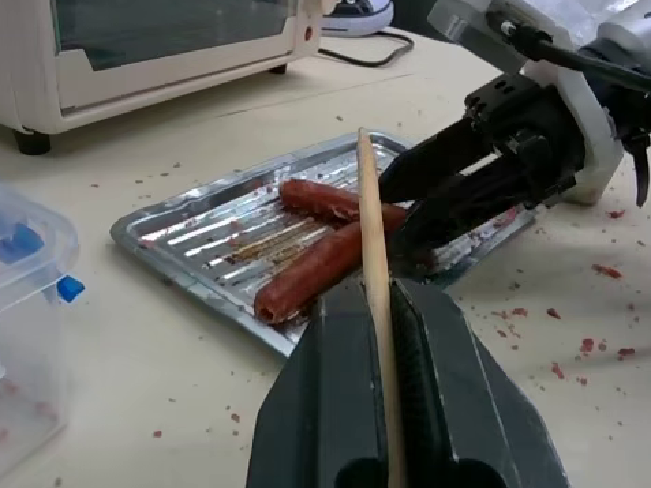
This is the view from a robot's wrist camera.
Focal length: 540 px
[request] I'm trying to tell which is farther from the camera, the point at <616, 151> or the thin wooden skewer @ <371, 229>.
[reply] point at <616, 151>
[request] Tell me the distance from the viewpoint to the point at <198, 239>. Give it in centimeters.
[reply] 25.7
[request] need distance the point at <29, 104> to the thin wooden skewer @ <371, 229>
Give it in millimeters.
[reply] 257
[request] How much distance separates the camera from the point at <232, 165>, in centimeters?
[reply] 34.0
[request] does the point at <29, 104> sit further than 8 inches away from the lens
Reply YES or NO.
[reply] YES.
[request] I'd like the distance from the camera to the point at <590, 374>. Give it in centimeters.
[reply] 21.7
